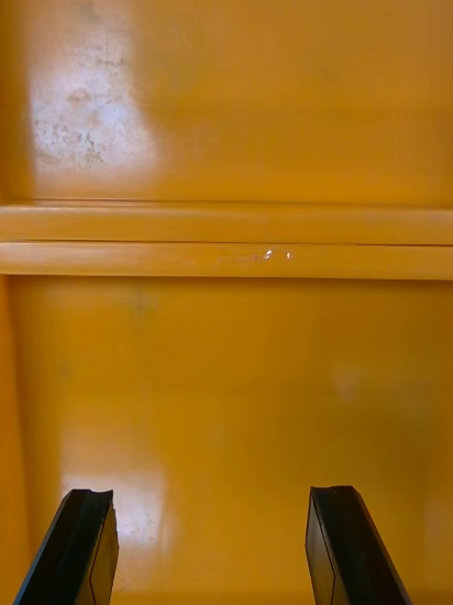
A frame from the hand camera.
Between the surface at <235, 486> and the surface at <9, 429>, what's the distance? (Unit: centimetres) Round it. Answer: 15 centimetres.
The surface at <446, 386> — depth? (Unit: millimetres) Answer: 275 millimetres.
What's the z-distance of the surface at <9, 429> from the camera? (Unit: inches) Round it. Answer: 10 inches.
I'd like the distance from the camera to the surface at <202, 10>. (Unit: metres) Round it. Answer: 0.23 metres.
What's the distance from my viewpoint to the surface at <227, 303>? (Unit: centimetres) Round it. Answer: 26 centimetres.
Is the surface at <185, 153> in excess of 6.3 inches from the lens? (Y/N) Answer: Y.
